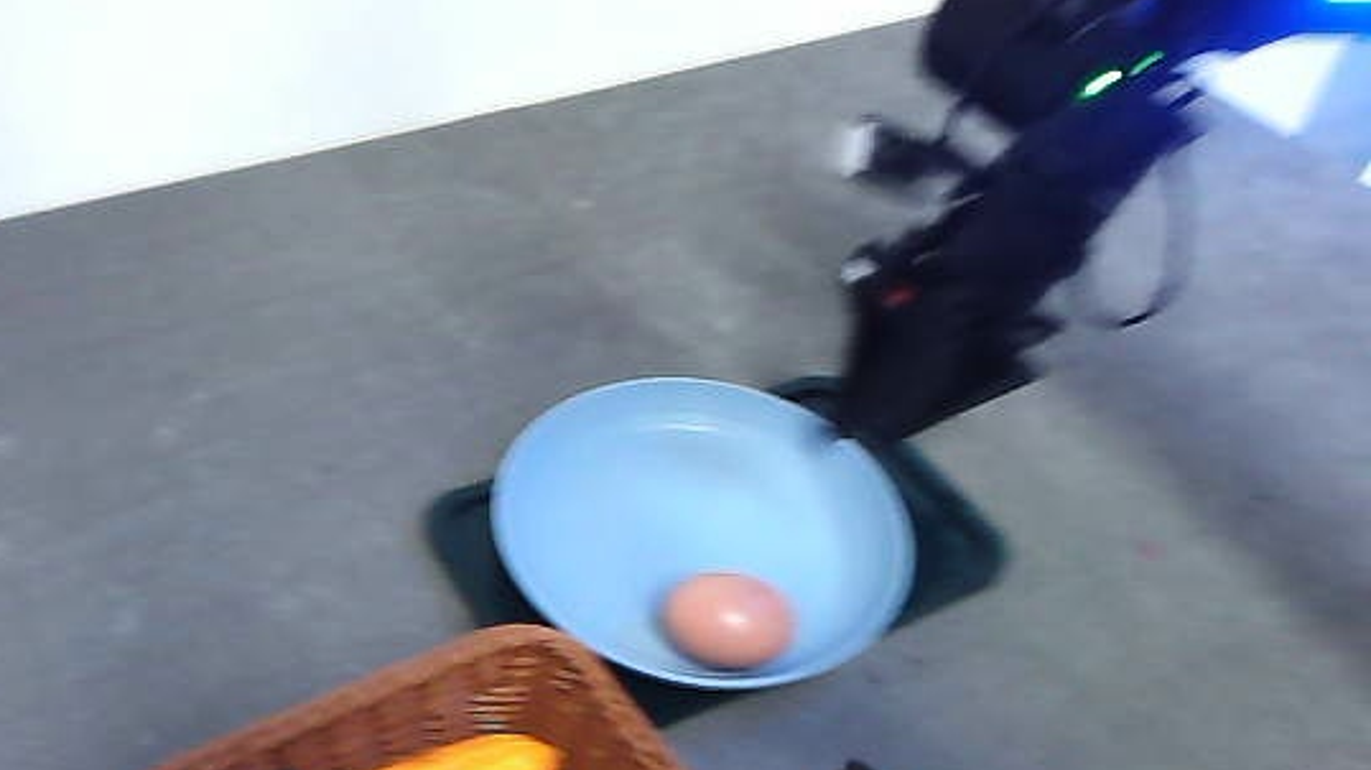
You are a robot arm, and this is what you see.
[request] The plate at (648, 483) or the egg, which one is longer in real life?
[reply] plate
[request] In the frame, which way do you look from the plate at (648, 483) to find the egg: down or up?
[reply] down
